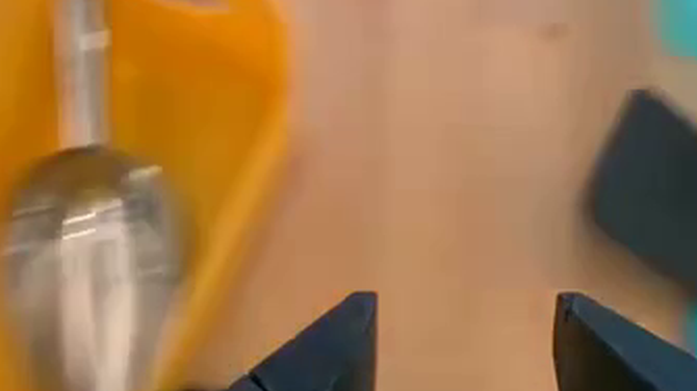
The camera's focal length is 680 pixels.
In this image, the depth of point x=117, y=331 is roughly 11.6in.
In terms of distance to the camera, between point x=123, y=263 and point x=150, y=30 the larger belongs to point x=150, y=30.
The distance of point x=150, y=30 from point x=117, y=331 is about 5.9in.
Relative to the camera, point x=94, y=369 sits at a depth of 11.6in.
distance from point x=94, y=369 to point x=489, y=190 is roughly 7.8in
In the depth comparison of point x=9, y=389 and point x=458, y=65, the closer one is point x=9, y=389.
Relative to the camera, point x=489, y=190 sits at a depth of 13.2in.
